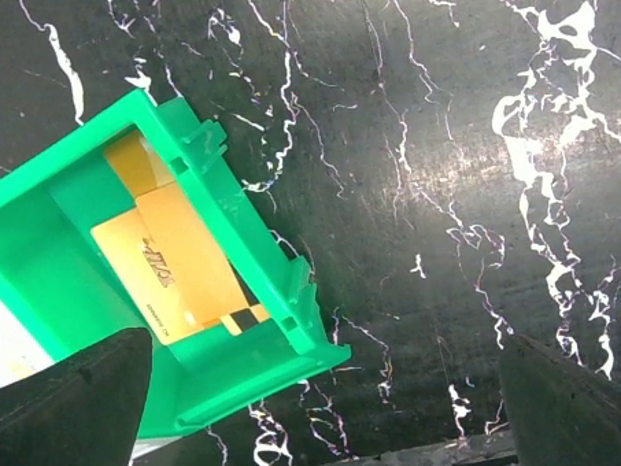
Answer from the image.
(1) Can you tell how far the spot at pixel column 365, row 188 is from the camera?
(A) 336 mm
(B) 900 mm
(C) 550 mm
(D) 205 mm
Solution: (A)
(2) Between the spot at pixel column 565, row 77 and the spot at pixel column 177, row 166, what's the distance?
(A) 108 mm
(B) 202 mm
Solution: (B)
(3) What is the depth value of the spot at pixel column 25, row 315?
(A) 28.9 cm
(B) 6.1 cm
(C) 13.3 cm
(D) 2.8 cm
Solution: (A)
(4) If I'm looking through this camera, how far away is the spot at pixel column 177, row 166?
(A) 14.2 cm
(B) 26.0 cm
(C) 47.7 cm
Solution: (B)
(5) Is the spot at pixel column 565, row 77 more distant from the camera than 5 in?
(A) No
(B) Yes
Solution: (B)
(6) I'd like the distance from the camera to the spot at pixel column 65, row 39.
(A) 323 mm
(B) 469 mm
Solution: (A)
